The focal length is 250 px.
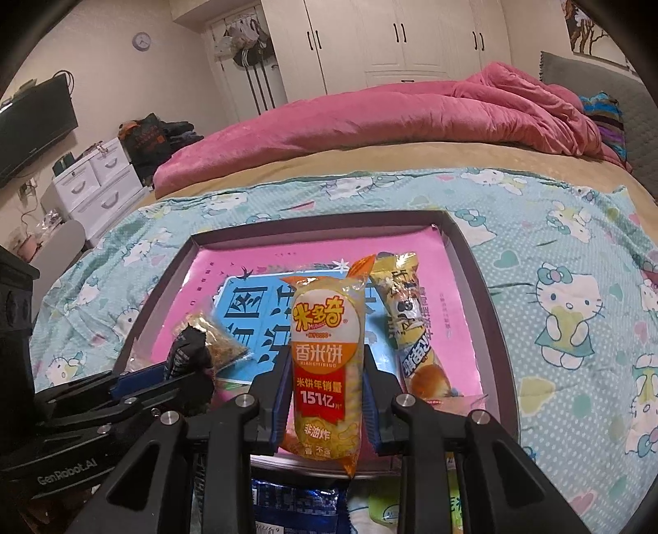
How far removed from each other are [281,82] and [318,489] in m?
3.407

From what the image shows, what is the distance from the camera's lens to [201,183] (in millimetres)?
519

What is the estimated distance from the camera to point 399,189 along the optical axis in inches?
13.09

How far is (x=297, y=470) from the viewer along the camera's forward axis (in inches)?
4.03

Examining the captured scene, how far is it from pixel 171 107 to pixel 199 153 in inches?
80.97

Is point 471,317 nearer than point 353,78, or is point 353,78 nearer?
point 471,317

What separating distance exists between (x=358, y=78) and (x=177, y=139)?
1730mm

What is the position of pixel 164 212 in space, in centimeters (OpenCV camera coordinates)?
(-35.6, -16.5, 45.7)

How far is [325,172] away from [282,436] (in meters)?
0.424

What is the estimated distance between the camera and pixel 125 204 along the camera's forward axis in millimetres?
1068

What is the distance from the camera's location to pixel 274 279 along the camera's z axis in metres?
0.245

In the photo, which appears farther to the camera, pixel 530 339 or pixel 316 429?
pixel 530 339

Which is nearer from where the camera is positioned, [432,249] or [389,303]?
[389,303]

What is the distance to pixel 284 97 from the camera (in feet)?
7.937

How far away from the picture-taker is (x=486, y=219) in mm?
252

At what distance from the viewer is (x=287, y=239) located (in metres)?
0.279

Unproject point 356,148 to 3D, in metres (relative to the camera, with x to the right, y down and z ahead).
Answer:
(0.066, -0.303, 0.490)
